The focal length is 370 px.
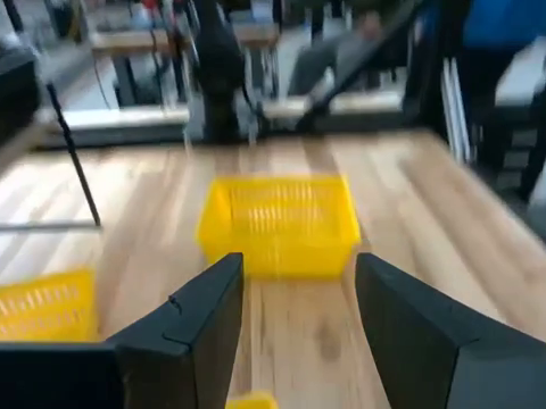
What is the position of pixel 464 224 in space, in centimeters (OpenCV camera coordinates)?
(23.1, 2.4, 44.1)

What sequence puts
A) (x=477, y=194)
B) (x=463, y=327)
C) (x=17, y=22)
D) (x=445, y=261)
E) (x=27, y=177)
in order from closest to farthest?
(x=463, y=327)
(x=445, y=261)
(x=477, y=194)
(x=27, y=177)
(x=17, y=22)

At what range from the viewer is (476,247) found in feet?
1.340

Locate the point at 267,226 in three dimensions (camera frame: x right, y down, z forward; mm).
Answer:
(-6, 27, 443)

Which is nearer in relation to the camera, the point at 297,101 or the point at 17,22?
the point at 297,101

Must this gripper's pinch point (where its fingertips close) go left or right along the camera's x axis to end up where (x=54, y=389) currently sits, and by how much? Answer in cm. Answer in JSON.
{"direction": "left", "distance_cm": 3.0}

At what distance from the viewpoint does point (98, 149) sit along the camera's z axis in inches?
25.47

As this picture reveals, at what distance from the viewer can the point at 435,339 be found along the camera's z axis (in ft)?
0.207

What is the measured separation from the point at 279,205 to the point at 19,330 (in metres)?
0.276

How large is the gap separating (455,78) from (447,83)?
0.53 inches

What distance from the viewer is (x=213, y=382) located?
0.224 ft

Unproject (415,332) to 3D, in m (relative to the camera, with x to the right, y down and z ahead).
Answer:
(0.027, 0.024, 0.069)

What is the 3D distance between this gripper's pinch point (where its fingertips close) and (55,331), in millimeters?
280

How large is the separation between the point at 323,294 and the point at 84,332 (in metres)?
0.216

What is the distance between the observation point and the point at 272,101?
2.225 ft

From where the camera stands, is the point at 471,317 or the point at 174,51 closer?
the point at 471,317

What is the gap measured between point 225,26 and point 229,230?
0.320 meters

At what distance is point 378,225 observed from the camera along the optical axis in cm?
44.5

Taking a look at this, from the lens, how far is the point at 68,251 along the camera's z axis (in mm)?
427

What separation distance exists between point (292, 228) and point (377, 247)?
0.324 ft

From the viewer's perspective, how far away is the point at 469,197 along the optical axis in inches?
19.20

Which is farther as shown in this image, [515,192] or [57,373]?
[515,192]

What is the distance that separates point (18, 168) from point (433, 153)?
2.231ft

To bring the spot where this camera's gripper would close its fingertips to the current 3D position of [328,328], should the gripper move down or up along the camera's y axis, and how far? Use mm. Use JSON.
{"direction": "down", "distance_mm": 92}

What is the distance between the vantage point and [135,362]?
3.6cm

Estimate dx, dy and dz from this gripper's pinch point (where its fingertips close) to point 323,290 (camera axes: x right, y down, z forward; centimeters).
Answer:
(4.0, 6.6, 25.6)

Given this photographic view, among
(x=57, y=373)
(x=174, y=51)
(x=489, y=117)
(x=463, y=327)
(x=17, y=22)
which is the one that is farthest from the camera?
(x=17, y=22)
